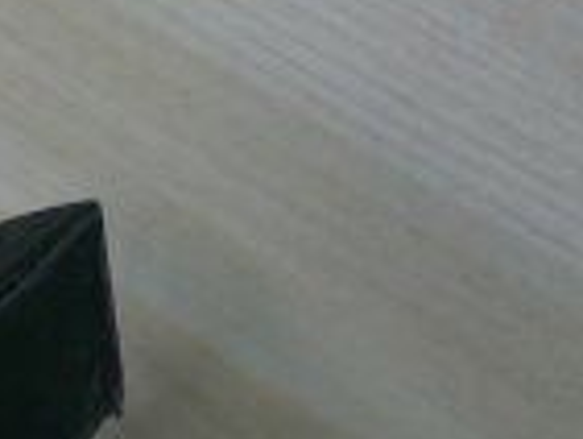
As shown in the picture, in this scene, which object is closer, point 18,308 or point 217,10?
point 18,308

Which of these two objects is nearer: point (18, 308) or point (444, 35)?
point (18, 308)

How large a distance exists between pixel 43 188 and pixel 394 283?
0.046m

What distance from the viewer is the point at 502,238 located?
0.359 feet

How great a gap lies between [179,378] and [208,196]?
22 mm

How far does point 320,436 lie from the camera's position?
10.7cm

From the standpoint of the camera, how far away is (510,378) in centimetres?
10.5

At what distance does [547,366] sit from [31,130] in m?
0.071

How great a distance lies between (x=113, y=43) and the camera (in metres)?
0.124

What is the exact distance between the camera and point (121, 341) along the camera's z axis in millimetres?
113

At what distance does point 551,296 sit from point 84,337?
0.054 meters

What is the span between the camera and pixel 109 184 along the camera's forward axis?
0.119 m

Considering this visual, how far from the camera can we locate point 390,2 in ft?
0.394

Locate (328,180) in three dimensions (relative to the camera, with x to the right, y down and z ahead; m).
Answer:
(0.005, -0.005, 0.115)

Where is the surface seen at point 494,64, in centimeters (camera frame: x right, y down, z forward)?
(2.7, -2.0, 11.6)

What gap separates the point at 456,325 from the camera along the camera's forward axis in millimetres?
108

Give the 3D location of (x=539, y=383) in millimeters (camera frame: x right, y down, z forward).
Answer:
(29, 19, 104)

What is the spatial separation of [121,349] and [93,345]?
0.085 feet

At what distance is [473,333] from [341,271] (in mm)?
18

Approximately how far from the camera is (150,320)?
11.3cm
